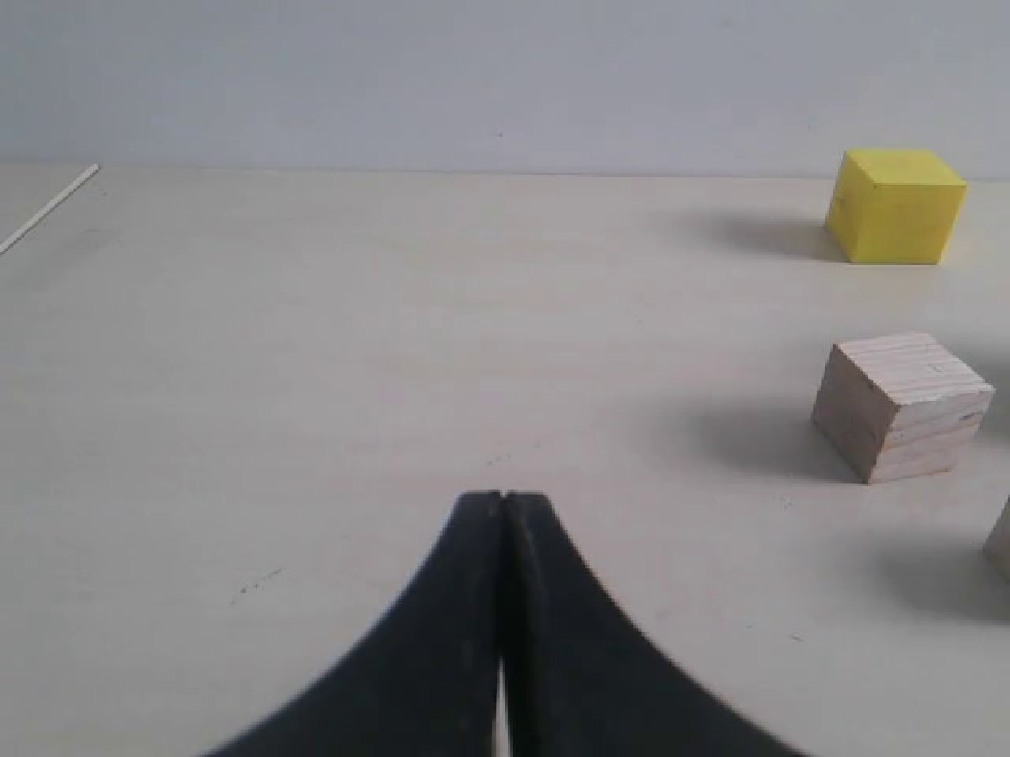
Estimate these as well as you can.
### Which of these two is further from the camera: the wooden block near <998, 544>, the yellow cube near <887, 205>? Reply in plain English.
The yellow cube is more distant.

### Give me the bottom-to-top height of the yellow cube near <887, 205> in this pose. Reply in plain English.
It stands 6.2 cm high.

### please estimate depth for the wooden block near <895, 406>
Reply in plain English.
34.1 cm or so.

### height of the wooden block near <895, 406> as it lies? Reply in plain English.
I'd say 5.0 cm.

